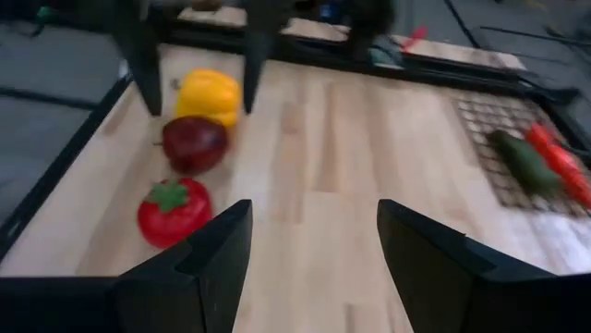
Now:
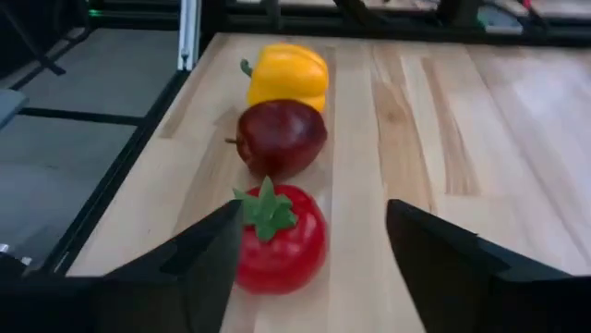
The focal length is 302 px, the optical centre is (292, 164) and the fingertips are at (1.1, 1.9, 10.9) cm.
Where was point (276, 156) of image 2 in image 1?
[188, 159]
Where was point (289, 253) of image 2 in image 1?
[181, 223]
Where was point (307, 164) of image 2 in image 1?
[211, 164]
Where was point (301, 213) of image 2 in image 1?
[195, 197]
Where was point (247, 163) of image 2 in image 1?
[169, 160]
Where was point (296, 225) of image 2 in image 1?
[189, 205]
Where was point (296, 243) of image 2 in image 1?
[187, 216]
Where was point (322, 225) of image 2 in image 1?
[210, 206]
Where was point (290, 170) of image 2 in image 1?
[198, 168]
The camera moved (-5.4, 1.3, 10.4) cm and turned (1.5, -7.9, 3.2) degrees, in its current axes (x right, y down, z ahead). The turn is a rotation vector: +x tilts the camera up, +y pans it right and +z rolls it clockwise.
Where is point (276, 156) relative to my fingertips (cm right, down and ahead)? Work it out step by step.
Same point in image 1: (188, 159)
Lens distortion: small
With the camera's turn undone = (188, 159) rotated by (-1.5, 7.9, -3.2) degrees = (233, 171)
Disparity in x = 233 - 276 = -43 px
Pixels from centre = 233 - 292 = -59 px
Depth = (focal length · move right - pixels from centre · move ahead) / disparity = (302 · (-5.4) - (-59) · 10.4) / (-43) = (-1630.8 - (-613.6)) / (-43) = -1017.2 / (-43) = 23.7 cm
Right of the camera = (x - centre x) · depth / focal length = (276 - 292) · 23.7 / 302 = -1.3 cm
Down from the camera = (y - centre y) · depth / focal length = (156 - 164) · 23.7 / 302 = -0.6 cm
Offset = (right, down, depth) - fingertips = (-1.3, -0.6, 23.7) - (1.1, 1.9, 10.9) = (-2.4, -2.5, 12.8) cm
Would closing now pinch that exact spot? no
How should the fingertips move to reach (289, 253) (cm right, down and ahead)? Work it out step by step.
Same point in image 1: (181, 223)
Lens distortion: small
With the camera's turn undone = (181, 223) rotated by (-1.5, 7.9, -3.2) degrees = (229, 234)
Disparity in x = 229 - 289 = -60 px
Pixels from centre = 229 - 292 = -63 px
Depth = (focal length · move right - pixels from centre · move ahead) / disparity = (302 · (-5.4) - (-63) · 10.4) / (-60) = (-1630.8 - (-655.2)) / (-60) = -975.6 / (-60) = 16.3 cm
Right of the camera = (x - centre x) · depth / focal length = (289 - 292) · 16.3 / 302 = -0.2 cm
Down from the camera = (y - centre y) · depth / focal length = (253 - 164) · 16.3 / 302 = 4.8 cm
Offset = (right, down, depth) - fingertips = (-0.2, 4.8, 16.3) - (1.1, 1.9, 10.9) = (-1.3, 2.9, 5.4) cm
Would closing now pinch that exact spot? no
